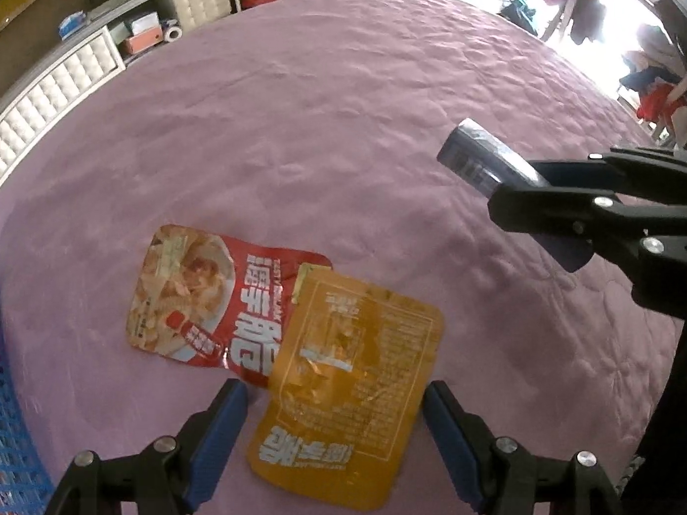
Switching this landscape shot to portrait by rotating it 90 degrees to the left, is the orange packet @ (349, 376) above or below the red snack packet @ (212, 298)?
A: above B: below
A
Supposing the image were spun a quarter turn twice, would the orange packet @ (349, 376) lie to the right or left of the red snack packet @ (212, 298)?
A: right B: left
B
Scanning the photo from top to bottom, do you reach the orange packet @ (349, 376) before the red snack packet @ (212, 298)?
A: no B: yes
A
